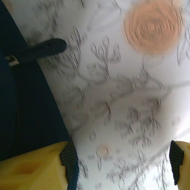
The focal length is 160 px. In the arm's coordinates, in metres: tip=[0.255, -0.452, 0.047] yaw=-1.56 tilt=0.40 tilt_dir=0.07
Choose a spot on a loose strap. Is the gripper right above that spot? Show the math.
Loose strap: at (41, 49)
Where the gripper would land: (122, 134)
Gap right in the image ~ -0.048 m
Gap up in the image ~ 0.060 m
Image right, in the arm's axes = (cos(yaw), sin(yaw)) = (cos(-1.56), sin(-1.56)) = (0.011, -1.000)
Image up, in the arm's axes = (-sin(yaw), cos(yaw)) = (1.000, 0.011)
Move = gap right * image right + gap up * image up = -0.048 * (0.011, -1.000) + 0.060 * (1.000, 0.011) = (0.059, 0.049) m
New position = tip + move = (0.255, -0.452) + (0.059, 0.049) = (0.314, -0.403) m
Length of the move = sqrt(0.059**2 + 0.049**2) = 0.077 m
Lined up (within 0.02 m)? 0.077 >= 0.02, so no
